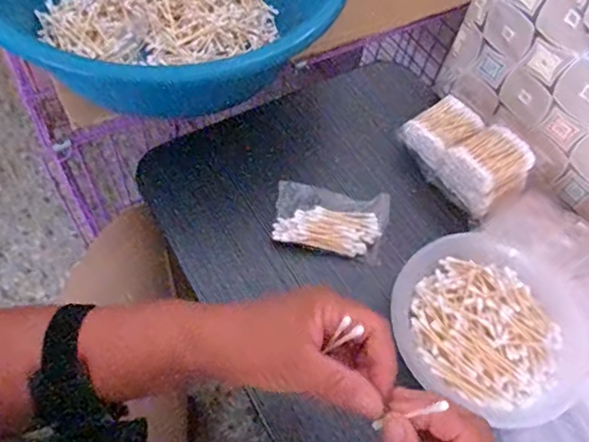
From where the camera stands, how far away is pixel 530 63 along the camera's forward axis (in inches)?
21.73

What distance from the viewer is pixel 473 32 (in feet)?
1.97

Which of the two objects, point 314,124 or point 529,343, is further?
point 314,124

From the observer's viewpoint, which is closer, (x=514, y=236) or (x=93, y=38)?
(x=514, y=236)

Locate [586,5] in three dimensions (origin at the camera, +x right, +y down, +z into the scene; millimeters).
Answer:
(254, -188, 462)

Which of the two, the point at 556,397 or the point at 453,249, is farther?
the point at 453,249

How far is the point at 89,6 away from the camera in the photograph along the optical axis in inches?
24.55

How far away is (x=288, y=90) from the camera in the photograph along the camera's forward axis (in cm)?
67.7

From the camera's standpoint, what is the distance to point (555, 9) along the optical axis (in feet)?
1.65

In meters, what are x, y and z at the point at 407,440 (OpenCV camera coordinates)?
(0.062, 0.118, 0.301)

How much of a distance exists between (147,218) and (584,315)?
468 millimetres

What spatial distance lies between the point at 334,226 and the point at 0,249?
78.4 cm

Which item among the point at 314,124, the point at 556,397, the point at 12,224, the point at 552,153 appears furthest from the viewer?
the point at 12,224

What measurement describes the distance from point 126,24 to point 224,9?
0.401 feet

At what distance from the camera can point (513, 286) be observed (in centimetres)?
51.2

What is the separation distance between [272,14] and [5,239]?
706 millimetres

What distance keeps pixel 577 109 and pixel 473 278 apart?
20.5 centimetres

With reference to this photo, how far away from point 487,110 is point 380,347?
1.326 feet

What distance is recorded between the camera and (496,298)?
49.7 cm

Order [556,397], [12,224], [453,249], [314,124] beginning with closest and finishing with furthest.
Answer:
[556,397] → [453,249] → [314,124] → [12,224]

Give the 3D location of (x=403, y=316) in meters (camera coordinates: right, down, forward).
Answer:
(0.097, 0.083, 0.484)

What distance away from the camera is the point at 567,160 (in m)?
0.58

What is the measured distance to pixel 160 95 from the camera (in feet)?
1.74
